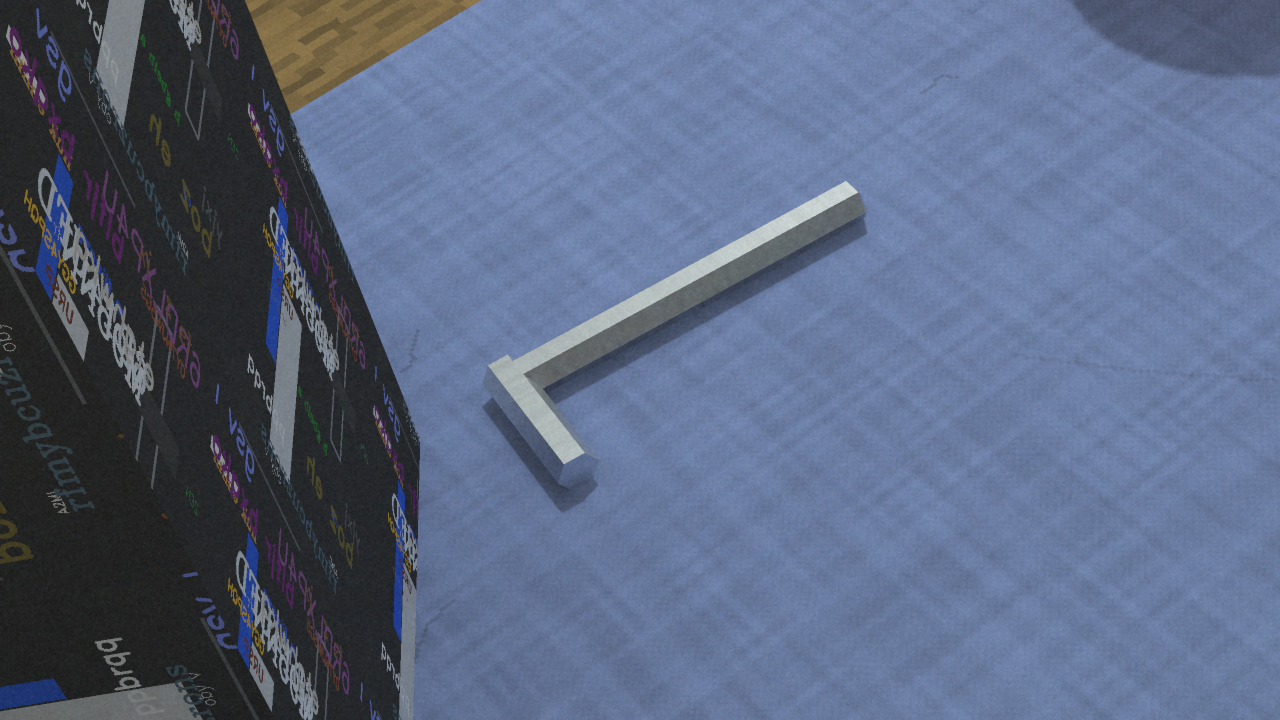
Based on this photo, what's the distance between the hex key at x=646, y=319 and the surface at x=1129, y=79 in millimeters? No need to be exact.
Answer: 92 mm.
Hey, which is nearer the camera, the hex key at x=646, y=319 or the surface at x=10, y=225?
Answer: The surface at x=10, y=225.
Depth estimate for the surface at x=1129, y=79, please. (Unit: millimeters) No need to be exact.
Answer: 382 mm.
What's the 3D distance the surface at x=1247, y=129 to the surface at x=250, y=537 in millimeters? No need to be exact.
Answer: 187 mm.
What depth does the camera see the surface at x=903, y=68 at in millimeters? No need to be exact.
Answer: 396 mm.
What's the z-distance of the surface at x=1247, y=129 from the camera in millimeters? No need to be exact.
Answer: 369 mm.
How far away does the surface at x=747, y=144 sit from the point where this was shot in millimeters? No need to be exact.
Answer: 390 mm.
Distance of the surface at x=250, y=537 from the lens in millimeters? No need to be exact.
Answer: 258 mm.
